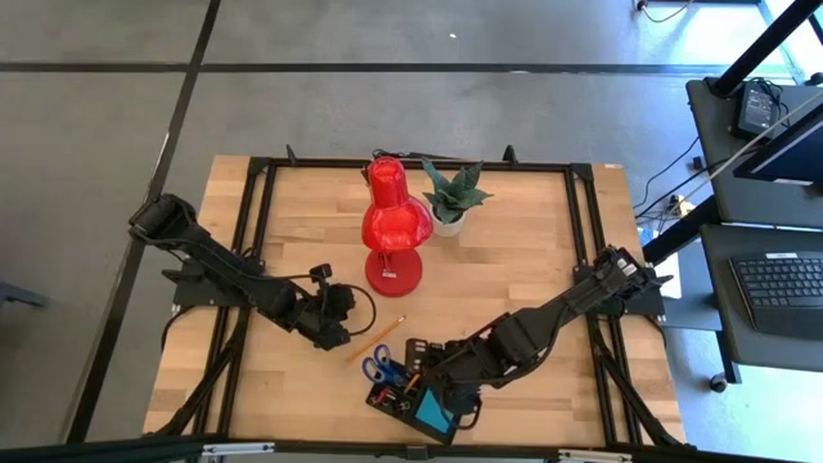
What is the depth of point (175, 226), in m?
0.72
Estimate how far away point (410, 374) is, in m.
0.66
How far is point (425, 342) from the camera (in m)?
0.69
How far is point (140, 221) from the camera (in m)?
0.67
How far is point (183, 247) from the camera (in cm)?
66.5
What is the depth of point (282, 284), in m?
0.76
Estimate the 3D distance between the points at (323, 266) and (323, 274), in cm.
1.7
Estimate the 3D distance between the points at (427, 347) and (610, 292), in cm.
29.7
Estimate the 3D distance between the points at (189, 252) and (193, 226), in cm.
4.3
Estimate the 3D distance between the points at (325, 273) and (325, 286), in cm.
3.2
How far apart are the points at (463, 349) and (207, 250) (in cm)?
45.5
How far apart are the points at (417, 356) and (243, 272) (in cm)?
33.8
